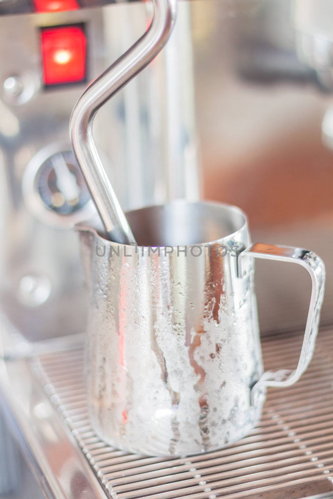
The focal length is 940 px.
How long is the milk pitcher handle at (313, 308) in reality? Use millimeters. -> About 64 millimeters.
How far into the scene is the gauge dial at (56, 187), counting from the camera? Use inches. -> About 20.8 inches.
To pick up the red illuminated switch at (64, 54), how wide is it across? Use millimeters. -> About 23 millimeters.
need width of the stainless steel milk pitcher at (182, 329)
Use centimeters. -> About 10.5 centimeters.
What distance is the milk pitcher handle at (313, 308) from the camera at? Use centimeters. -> About 43.1 centimeters.
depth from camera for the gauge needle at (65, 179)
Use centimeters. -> About 52.9 centimeters.
